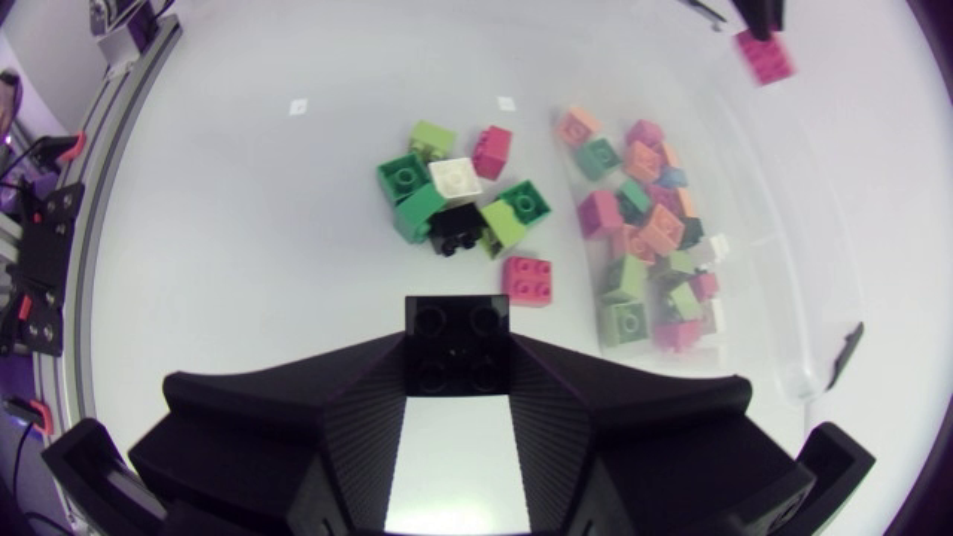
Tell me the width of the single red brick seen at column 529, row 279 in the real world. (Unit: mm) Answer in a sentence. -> The estimated width of the single red brick seen at column 529, row 279 is 36 millimetres.
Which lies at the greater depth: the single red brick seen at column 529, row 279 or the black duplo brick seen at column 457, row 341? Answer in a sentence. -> Of the two, the single red brick seen at column 529, row 279 and the black duplo brick seen at column 457, row 341, the farther is the single red brick.
